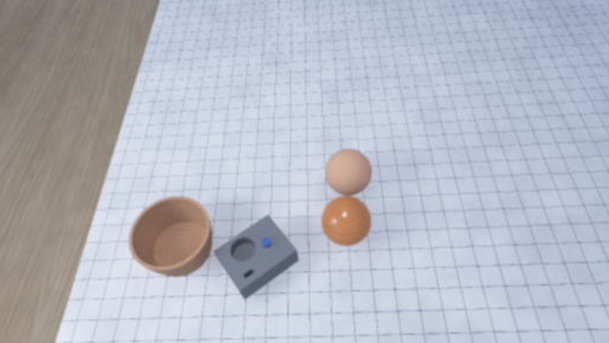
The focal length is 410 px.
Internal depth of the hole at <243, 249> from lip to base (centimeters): 2
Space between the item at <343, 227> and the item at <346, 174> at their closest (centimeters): 1
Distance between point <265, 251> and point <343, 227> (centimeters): 10
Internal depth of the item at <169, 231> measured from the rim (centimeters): 5
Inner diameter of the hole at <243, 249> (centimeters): 3
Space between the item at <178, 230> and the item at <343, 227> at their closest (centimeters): 14
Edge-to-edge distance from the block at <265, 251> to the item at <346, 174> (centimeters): 9
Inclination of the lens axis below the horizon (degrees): 56
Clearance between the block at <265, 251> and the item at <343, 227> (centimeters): 4
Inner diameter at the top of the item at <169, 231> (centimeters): 10
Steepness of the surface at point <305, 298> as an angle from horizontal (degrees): 0
